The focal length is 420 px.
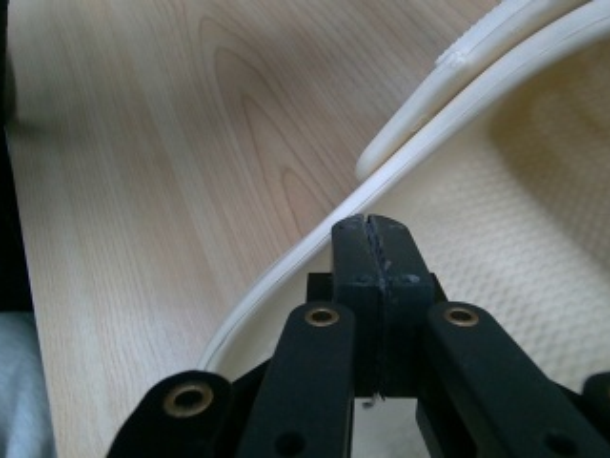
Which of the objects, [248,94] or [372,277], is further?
[248,94]

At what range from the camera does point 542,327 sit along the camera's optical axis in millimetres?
132

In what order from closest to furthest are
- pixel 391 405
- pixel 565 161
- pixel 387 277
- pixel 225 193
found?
pixel 387 277 → pixel 391 405 → pixel 565 161 → pixel 225 193

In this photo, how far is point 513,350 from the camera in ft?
0.202

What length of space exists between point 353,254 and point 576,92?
0.445 feet

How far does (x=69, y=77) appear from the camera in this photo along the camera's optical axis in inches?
9.65

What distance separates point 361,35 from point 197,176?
0.104 meters

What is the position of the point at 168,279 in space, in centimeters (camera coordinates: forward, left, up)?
(17.6, 5.6, -2.1)

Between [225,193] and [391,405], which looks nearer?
[391,405]

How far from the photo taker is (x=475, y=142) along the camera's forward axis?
163 millimetres

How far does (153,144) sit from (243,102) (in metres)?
0.049

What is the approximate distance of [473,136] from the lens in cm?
16.4

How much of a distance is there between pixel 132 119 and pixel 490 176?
17.6 centimetres

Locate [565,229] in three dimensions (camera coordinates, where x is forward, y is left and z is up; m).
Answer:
(0.141, -0.093, 0.000)

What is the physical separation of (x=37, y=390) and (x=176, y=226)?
3.79 inches

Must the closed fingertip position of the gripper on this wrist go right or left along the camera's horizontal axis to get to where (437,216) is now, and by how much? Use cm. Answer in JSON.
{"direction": "right", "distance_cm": 3.4}

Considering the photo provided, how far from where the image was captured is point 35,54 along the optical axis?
26.2 cm

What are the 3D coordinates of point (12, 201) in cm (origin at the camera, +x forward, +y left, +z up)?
(23.3, 15.7, 1.5)

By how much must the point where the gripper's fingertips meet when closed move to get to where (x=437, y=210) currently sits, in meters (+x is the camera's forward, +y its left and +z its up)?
(0.045, -0.035, 0.013)

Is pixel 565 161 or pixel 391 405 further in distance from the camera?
pixel 565 161

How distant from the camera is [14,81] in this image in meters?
0.257

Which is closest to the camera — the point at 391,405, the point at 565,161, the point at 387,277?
the point at 387,277

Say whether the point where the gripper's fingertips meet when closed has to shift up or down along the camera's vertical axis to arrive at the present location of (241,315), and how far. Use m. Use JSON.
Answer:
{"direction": "down", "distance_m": 0.026}

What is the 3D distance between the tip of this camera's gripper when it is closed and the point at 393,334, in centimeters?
3.7

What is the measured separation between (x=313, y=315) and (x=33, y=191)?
202 mm

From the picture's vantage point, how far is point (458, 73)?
0.092 meters

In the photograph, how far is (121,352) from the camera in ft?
0.557
